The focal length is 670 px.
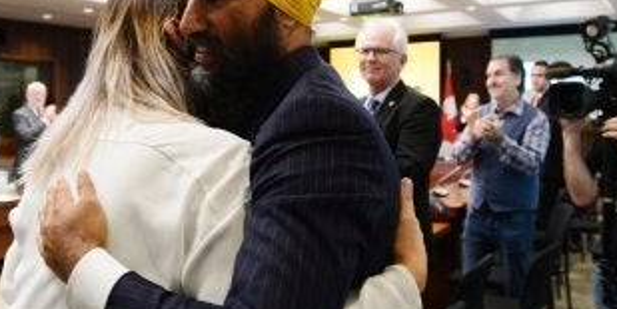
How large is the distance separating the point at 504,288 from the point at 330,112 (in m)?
3.33

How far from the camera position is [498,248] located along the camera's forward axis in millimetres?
3812

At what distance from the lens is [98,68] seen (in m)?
0.92

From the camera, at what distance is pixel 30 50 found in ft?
32.7

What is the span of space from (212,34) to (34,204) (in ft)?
1.02

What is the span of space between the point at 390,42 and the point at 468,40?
35.1 feet

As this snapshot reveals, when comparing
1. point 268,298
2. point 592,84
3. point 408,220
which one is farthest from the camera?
point 592,84

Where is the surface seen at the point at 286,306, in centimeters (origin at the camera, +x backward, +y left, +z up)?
(-66, 2, -15)

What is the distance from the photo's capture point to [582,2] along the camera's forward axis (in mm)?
9742

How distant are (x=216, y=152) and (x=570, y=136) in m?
2.02

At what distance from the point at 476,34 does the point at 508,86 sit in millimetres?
9519

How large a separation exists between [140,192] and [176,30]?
0.89ft

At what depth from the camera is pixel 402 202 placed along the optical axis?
95 cm

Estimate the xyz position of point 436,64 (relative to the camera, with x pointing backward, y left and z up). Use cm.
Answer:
(-1325, -241, 171)

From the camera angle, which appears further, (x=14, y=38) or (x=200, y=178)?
(x=14, y=38)

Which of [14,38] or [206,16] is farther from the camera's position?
[14,38]

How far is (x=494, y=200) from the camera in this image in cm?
369

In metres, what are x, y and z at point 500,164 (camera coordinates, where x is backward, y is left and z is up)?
(-3.67, -1.00, -0.06)

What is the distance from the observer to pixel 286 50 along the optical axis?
87 centimetres

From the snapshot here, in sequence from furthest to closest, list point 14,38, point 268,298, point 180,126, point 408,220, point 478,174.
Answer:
1. point 14,38
2. point 478,174
3. point 408,220
4. point 180,126
5. point 268,298

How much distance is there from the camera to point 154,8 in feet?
3.14

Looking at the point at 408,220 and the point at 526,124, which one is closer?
the point at 408,220

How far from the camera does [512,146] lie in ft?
11.8
